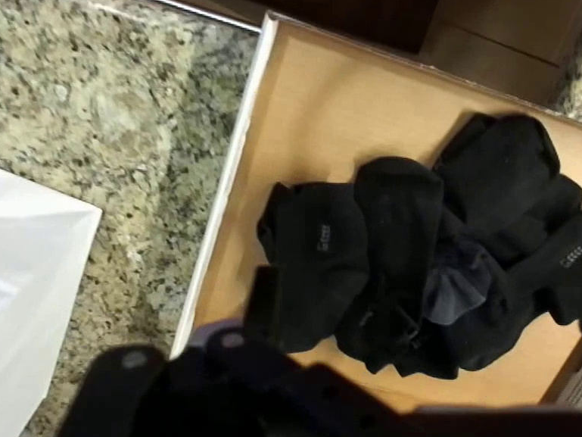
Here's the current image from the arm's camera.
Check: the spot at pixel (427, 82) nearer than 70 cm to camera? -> Yes
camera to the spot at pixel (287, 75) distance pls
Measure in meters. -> Roughly 0.449 m from the viewpoint.
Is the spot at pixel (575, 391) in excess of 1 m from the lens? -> No
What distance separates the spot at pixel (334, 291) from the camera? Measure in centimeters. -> About 49.4 cm from the camera.
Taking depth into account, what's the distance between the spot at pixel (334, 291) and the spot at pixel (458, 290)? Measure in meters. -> roughly 0.109 m
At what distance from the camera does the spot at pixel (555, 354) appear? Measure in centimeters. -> I'd estimate 54.6 cm.
